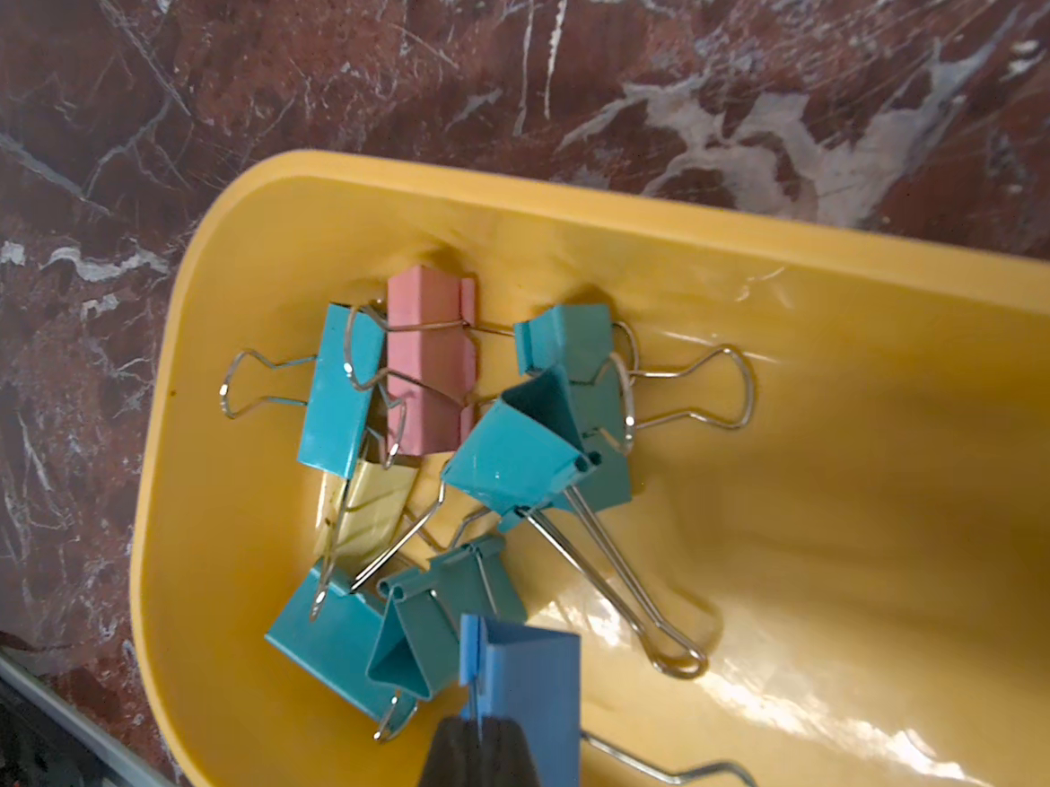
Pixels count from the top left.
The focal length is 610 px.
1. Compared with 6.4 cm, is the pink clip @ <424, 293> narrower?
Yes
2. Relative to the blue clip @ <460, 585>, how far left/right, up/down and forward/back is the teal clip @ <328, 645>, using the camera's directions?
Left: 4.0 cm, then down: 2.3 cm, then forward: 2.1 cm
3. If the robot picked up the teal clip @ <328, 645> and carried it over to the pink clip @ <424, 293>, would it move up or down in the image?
Up
